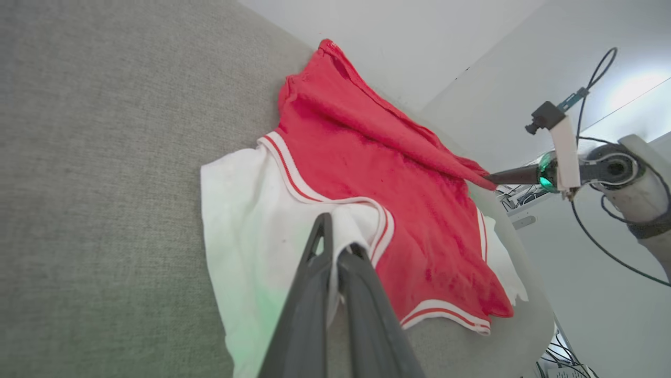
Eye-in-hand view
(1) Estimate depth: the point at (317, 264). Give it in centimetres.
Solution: 7.6
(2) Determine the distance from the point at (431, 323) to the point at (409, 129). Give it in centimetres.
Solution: 24.7
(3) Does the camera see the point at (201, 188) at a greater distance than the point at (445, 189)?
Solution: no
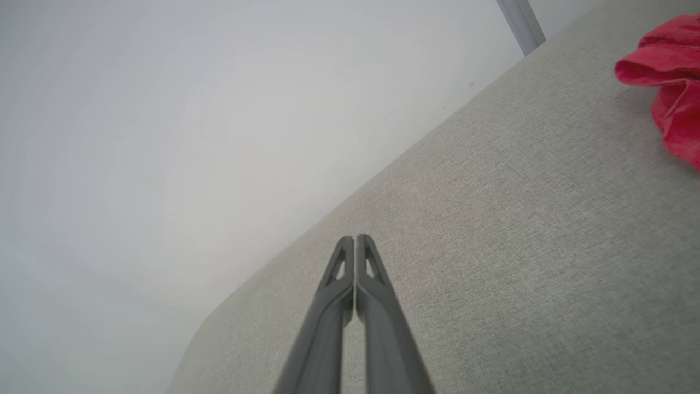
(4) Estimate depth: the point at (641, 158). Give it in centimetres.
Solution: 16.3
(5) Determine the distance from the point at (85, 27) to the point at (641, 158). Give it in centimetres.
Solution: 66.4
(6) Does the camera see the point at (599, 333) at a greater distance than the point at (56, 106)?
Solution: no
